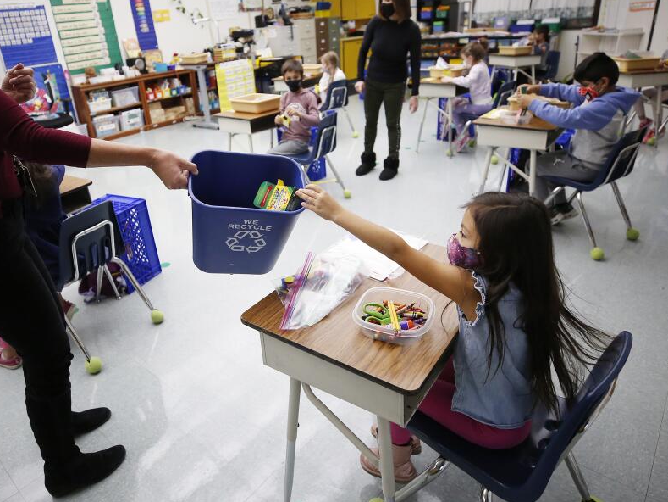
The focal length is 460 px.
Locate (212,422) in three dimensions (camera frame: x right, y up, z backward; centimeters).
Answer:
(-52, -72, -194)

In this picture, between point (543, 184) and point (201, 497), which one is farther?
point (543, 184)

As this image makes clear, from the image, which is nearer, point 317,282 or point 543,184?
point 317,282

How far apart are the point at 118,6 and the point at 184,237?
5.07 meters

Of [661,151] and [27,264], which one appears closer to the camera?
[27,264]

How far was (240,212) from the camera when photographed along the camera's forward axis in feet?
3.39

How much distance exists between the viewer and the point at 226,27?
8.11 m

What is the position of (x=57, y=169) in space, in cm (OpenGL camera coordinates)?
(-151, 45, -236)

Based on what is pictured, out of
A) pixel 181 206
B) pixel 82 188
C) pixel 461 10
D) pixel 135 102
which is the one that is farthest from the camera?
pixel 461 10

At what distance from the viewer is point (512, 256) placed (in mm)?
1117

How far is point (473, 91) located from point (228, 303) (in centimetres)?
361

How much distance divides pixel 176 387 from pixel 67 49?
6.14 meters

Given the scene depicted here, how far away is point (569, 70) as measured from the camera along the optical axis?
324 inches

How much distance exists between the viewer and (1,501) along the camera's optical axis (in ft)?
5.28

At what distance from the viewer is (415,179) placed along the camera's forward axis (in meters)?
4.57

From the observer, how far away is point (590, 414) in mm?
1062

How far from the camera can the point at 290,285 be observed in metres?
1.38

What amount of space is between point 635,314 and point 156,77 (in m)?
6.80

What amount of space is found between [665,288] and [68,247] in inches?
125

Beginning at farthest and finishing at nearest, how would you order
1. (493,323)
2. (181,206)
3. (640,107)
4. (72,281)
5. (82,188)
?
(640,107) → (181,206) → (82,188) → (72,281) → (493,323)

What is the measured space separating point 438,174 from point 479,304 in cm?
371

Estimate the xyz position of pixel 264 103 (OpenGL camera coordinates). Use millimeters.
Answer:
(-656, 1365, -4204)

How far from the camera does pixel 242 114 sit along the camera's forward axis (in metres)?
4.22
